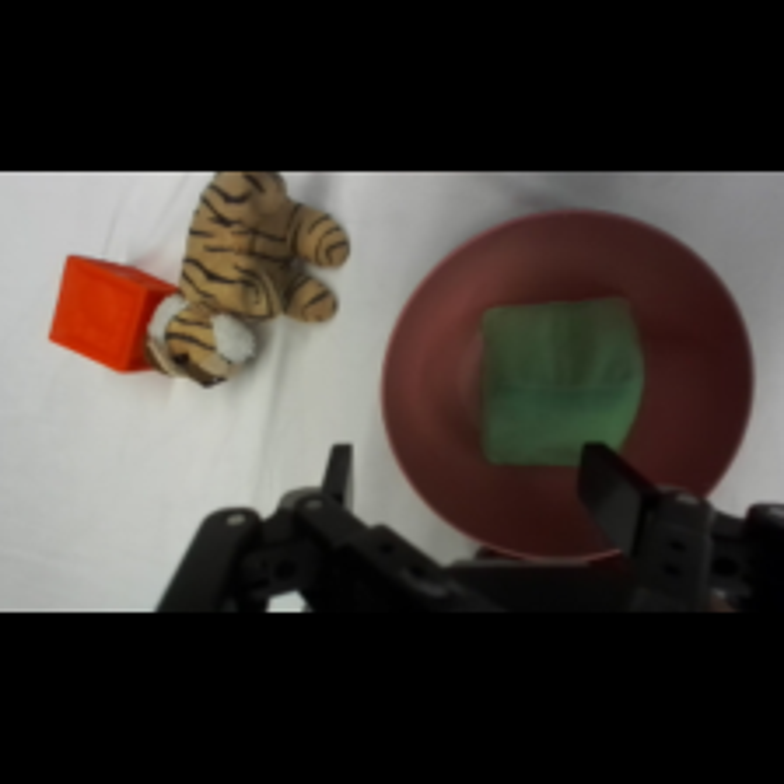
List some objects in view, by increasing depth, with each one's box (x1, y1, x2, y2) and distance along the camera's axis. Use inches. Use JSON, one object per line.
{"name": "red bowl", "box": [382, 210, 752, 560], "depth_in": 8.9}
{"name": "tiger plush toy", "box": [147, 172, 350, 388], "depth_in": 9.0}
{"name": "orange cube", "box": [49, 256, 178, 374], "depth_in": 10.3}

